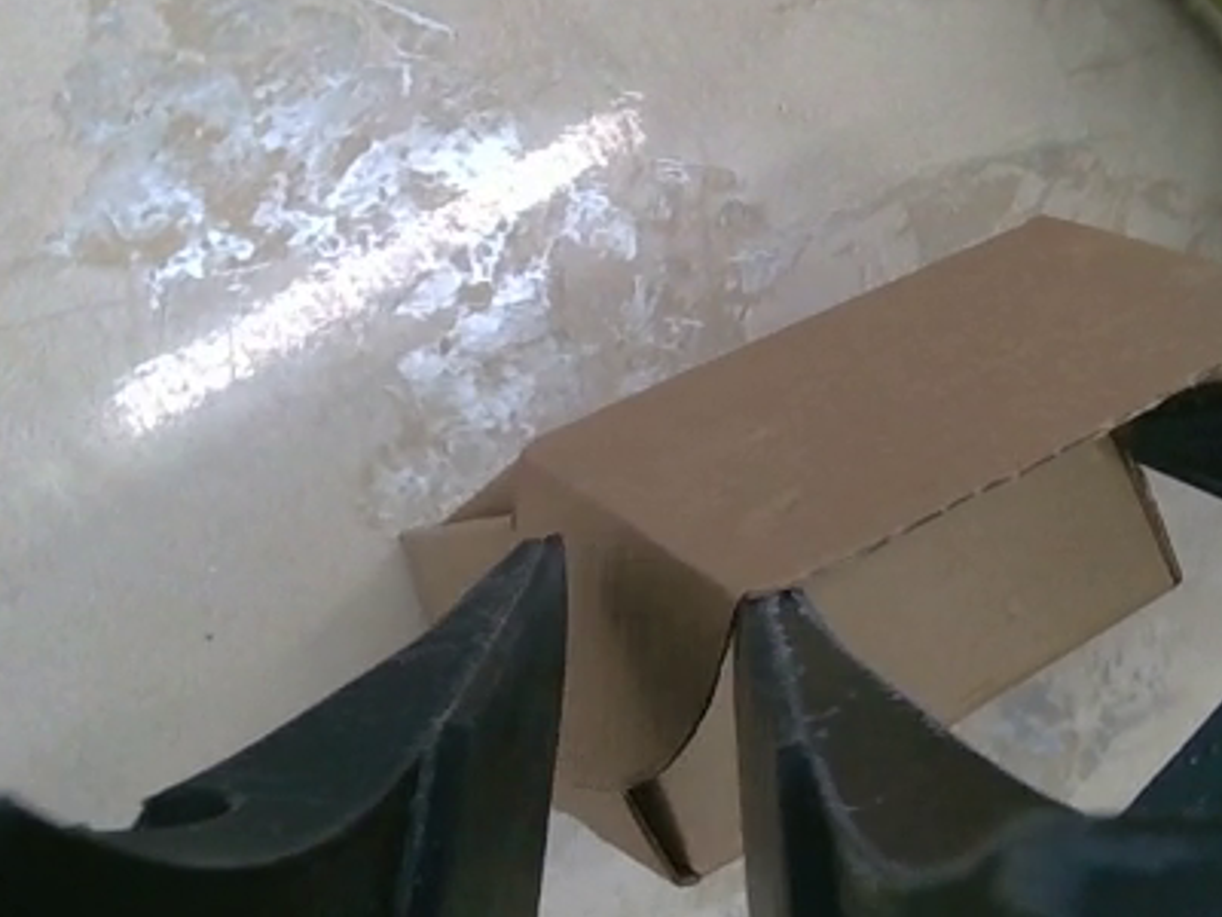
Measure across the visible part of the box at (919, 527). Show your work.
True size ≈ 7.1 cm
Opposite edges: (794, 324), (1014, 681)
Size in pixels = sqrt((1014 - 794)^2 + (681 - 324)^2) = 419 px
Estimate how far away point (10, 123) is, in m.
0.24
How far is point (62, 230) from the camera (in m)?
0.24
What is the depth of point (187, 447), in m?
0.25
